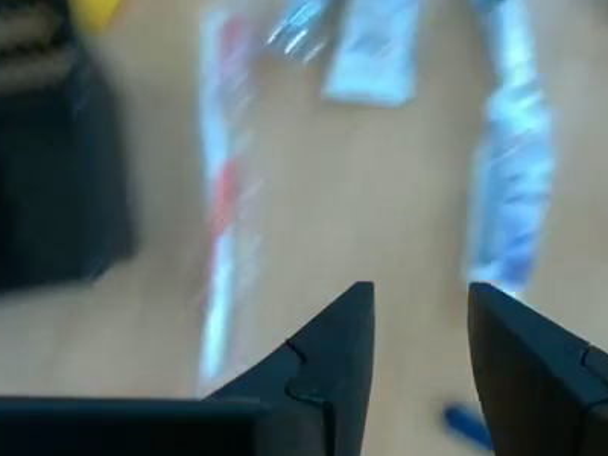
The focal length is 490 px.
the spot at [167, 111] range from camera (inches) = 9.3
Euclidean the spot at [285, 242]–the spot at [202, 8] (inches) = 4.7
less depth (the spot at [202, 8] vs the spot at [497, 441]) = spot at [497, 441]
the spot at [285, 242] z-depth (inches) = 8.6
the spot at [513, 218]-to-spot at [31, 292] depth gap (inches) = 2.1
the spot at [497, 441] to the spot at [513, 218] dist (inches) = 4.5
Euclidean the spot at [502, 455]–the spot at [31, 292] (inches) = 8.5
the spot at [502, 455] z-depth (inches) = 3.2
